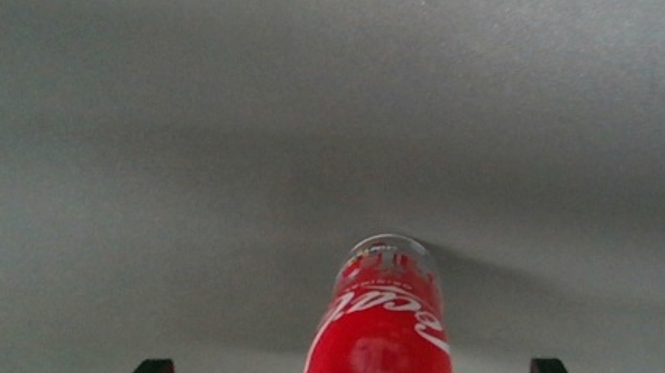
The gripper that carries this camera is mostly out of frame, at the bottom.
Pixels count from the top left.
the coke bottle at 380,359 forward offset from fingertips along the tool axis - 2.4 centimeters
